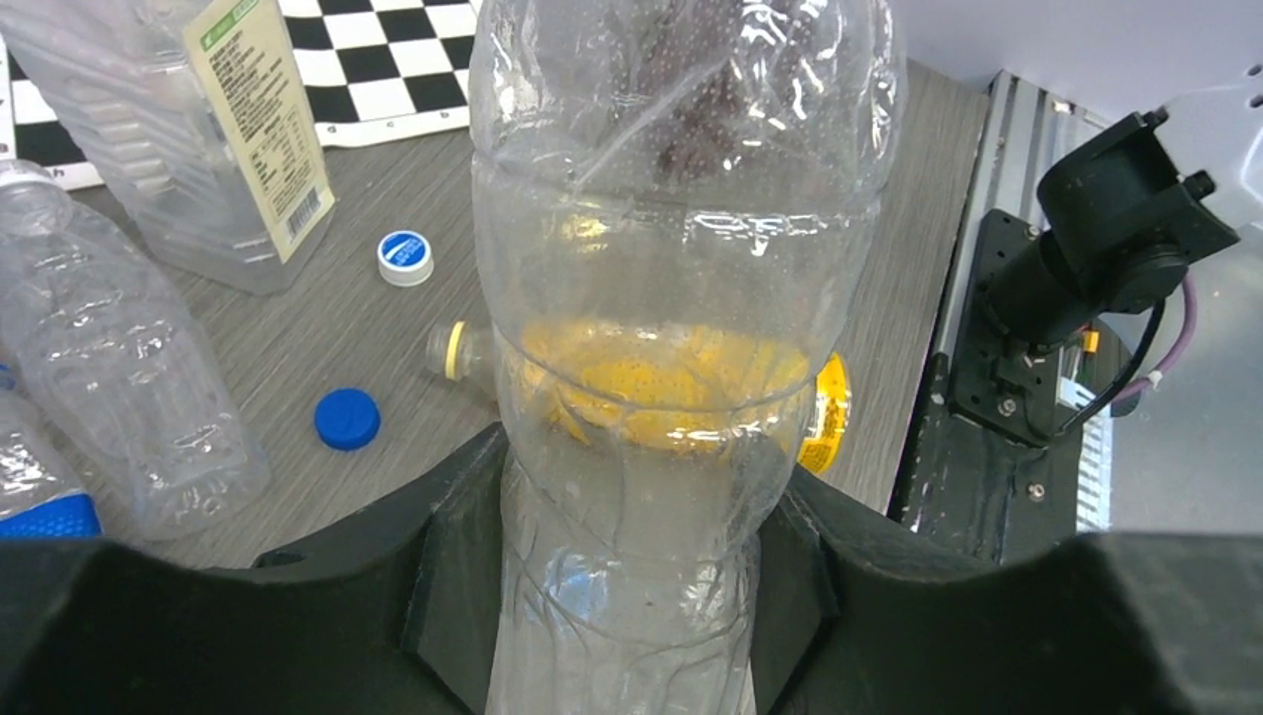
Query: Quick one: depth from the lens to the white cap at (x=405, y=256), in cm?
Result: Looks like 36.8 cm.
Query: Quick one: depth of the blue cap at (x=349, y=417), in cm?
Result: Looks like 32.1 cm.
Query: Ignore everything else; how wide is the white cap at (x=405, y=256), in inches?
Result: Something like 1.2 in.
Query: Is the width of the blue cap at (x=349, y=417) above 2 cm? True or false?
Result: true
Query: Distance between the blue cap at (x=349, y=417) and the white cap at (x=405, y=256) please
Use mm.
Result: That's roughly 100 mm.
